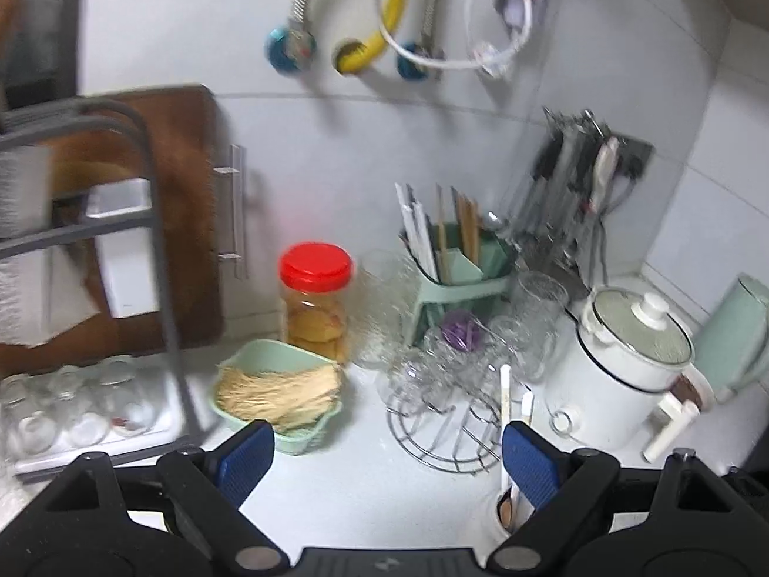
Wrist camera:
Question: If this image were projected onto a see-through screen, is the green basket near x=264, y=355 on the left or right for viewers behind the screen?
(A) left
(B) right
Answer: (B) right

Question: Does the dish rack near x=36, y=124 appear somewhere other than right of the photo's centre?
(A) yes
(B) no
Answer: (A) yes

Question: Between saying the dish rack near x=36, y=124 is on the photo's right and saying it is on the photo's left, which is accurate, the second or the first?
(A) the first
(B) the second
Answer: (B) the second

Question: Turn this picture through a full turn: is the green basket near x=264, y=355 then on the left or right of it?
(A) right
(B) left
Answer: (B) left

